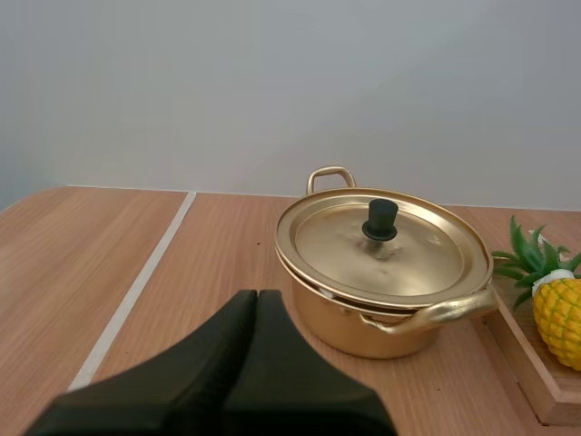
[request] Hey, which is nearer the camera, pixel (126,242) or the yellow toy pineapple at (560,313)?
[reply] yellow toy pineapple at (560,313)
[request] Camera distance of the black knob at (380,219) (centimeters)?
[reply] 27.3
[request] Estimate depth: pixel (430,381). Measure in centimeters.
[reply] 25.7
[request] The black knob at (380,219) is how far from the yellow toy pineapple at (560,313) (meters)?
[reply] 0.142
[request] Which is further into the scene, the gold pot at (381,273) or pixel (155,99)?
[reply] pixel (155,99)
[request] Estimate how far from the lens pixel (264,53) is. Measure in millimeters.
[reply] 403
